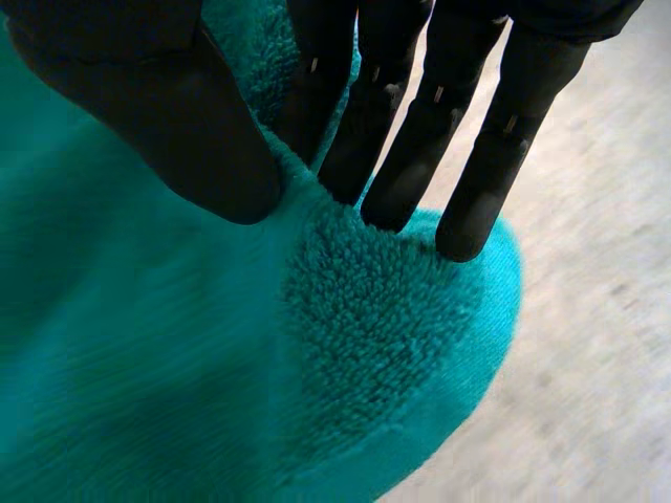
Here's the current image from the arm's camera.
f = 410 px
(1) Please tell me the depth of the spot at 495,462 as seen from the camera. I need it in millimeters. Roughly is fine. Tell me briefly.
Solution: Estimated at 451 mm.
